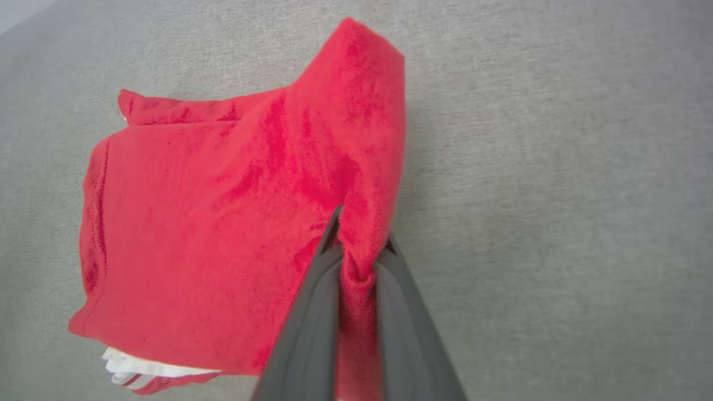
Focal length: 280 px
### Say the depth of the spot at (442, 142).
6 in.

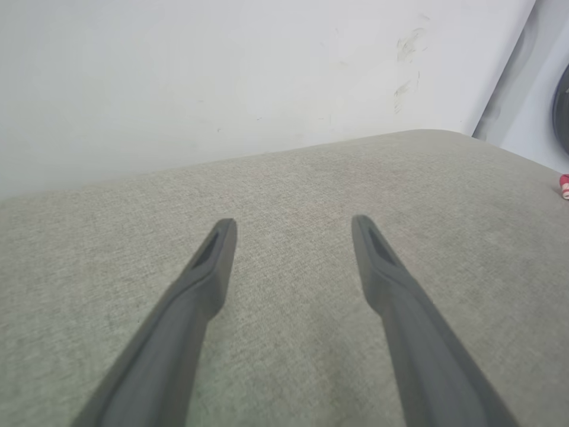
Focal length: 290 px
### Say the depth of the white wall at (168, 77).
15 in.

